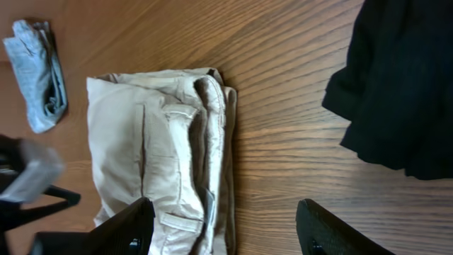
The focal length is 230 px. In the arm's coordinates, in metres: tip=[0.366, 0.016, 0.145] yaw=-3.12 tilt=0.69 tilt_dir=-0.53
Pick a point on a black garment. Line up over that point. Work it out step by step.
Black garment: at (391, 89)
Going straight down, the gripper lands at: (317, 151)
Offset right in the picture ≈ 0.054 m
Offset up in the picture ≈ 0.056 m
Picture right, in the arm's axes = (cos(yaw), sin(yaw)) = (cos(-3.12), sin(-3.12)) = (-1.000, -0.022)
Picture up, in the arm's axes = (-sin(yaw), cos(yaw)) = (0.022, -1.000)
Move = offset right × picture right + offset up × picture up = 0.054 × (-1.000, -0.022) + 0.056 × (0.022, -1.000) = (-0.053, -0.057) m
Goal = tip + move = (0.366, 0.016) + (-0.053, -0.057) = (0.313, -0.041) m
Distance to move = √((-0.053)² + (-0.057)²) = 0.078 m
Lined up already (within 0.02 m)? 0.078 ≥ 0.02, so no
